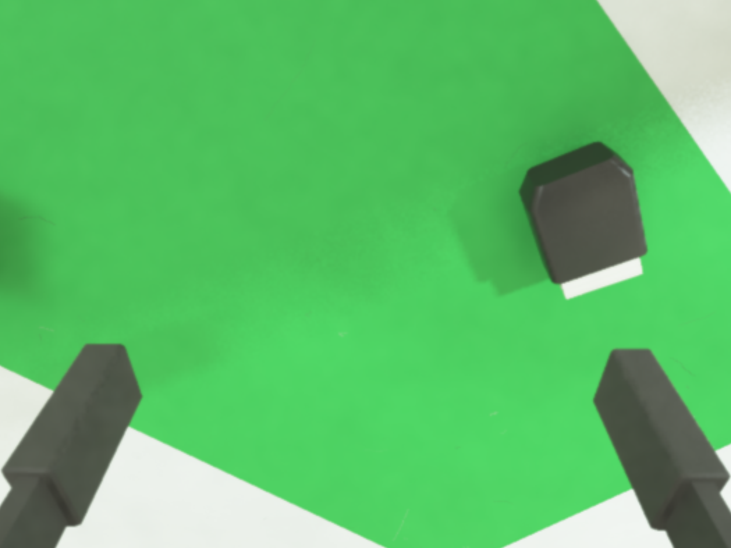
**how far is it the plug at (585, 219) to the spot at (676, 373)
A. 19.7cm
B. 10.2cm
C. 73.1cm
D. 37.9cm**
B.

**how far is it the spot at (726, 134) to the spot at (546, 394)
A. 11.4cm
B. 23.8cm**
A.

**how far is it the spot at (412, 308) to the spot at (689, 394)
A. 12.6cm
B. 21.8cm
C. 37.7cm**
A.

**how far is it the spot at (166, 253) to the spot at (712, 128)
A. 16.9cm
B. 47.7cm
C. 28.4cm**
A.

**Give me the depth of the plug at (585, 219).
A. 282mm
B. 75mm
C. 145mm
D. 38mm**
C.

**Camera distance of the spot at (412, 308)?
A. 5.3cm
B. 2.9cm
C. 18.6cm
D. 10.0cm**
C.

